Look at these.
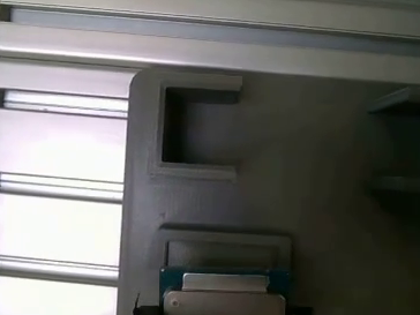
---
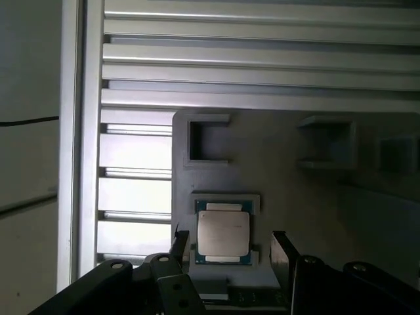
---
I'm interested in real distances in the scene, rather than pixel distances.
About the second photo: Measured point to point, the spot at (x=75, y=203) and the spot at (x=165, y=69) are 14.5 cm apart.
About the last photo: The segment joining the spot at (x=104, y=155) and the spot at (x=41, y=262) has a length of 113.8 cm.
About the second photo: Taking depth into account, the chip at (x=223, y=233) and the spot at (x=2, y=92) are 128.1 cm apart.
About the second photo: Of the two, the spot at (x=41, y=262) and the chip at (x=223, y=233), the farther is the spot at (x=41, y=262).
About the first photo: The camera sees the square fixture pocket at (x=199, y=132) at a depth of 20.7 cm.
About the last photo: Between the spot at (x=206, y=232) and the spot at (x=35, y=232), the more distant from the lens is the spot at (x=35, y=232).
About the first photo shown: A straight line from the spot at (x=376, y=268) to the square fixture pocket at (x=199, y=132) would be 10.2 cm long.
